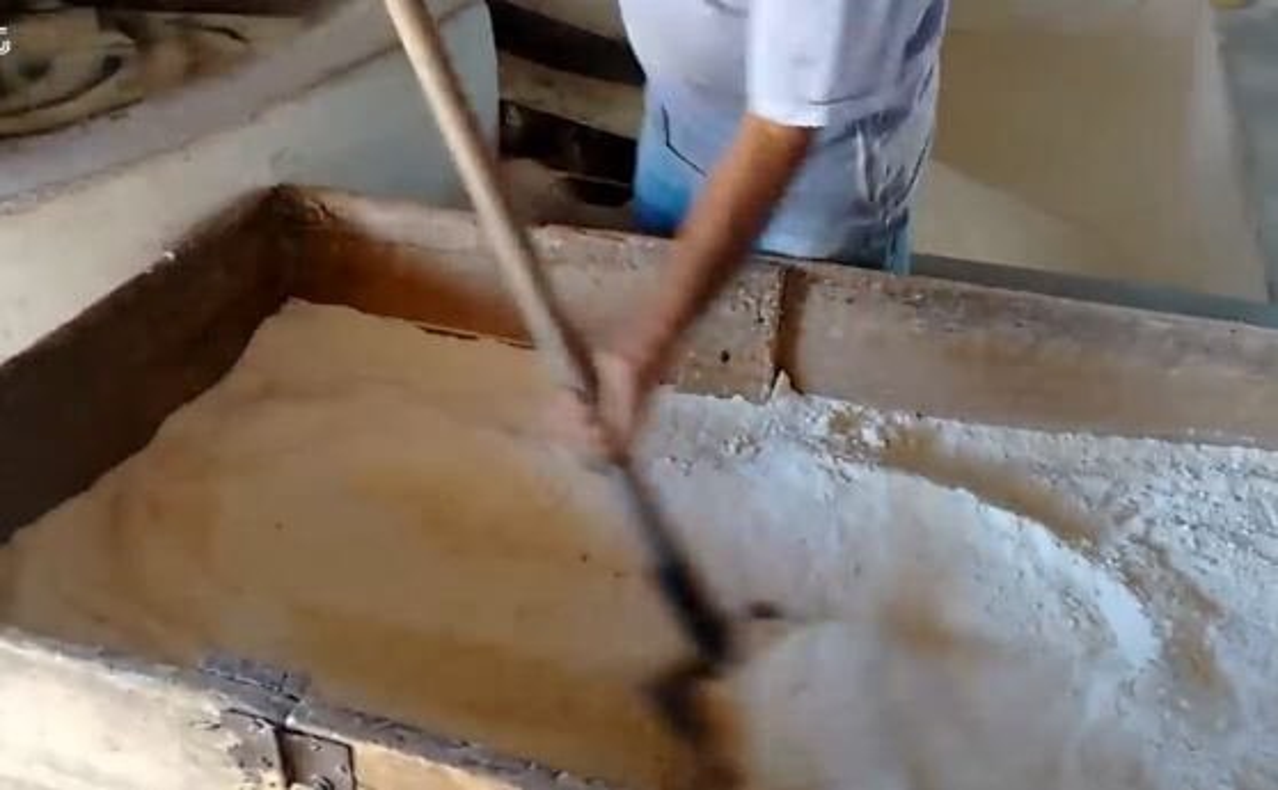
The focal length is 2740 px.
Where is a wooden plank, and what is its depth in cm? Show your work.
Pixel: (477, 301)
Edge pixels: (294, 232), (775, 337)
Span in pixels = sqrt((775 - 294)**2 + (337 - 232)**2) = 492 px
True span ~ 67.0 cm
Depth = focal length * true span / span in pixels = 2740 * 67.0 / 492 = 373.1 cm
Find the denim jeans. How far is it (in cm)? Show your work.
Pixel: (816, 200)
Edge pixels: (637, 161), (908, 200)
Span in pixels = sqrt((908 - 637)**2 + (200 - 161)**2) = 274 px
True span ~ 35.9 cm
Depth = focal length * true span / span in pixels = 2740 * 35.9 / 274 = 359.0 cm
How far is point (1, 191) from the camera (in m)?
3.646
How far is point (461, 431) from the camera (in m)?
3.569
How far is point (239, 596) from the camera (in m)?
3.278
